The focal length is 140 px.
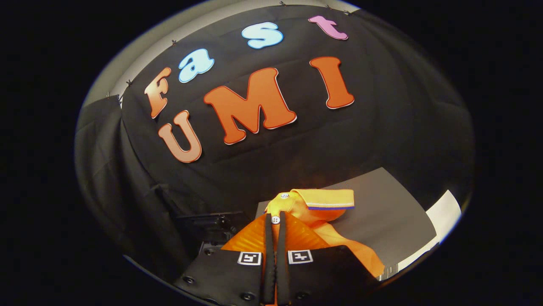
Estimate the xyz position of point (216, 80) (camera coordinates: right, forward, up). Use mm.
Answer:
(-278, 507, 407)

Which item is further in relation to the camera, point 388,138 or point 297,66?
point 388,138

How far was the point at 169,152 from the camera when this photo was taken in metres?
0.686

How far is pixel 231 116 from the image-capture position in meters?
0.582

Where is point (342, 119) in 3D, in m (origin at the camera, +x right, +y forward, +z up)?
(0.323, 0.580, 0.198)

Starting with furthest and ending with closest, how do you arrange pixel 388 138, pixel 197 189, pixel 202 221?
pixel 197 189, pixel 388 138, pixel 202 221

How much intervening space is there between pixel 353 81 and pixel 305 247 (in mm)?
748

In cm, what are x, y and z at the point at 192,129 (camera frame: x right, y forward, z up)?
(-43.4, 61.2, 15.7)

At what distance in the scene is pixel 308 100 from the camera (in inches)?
21.55

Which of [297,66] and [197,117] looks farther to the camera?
[197,117]

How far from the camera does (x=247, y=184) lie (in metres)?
0.766

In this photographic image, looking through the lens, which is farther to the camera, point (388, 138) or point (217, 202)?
point (217, 202)

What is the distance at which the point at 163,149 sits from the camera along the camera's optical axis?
2.221ft

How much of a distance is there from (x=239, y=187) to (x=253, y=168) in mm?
182

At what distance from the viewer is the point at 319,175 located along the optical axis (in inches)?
28.46

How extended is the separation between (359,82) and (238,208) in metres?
1.157

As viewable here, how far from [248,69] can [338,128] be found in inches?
21.00

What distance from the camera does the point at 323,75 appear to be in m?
0.492

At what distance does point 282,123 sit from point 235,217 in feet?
1.567

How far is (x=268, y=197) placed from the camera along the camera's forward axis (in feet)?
2.657

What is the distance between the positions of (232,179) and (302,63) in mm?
785

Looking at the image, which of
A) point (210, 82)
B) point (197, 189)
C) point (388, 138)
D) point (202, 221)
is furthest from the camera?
point (197, 189)

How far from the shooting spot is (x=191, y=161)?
70.5 cm
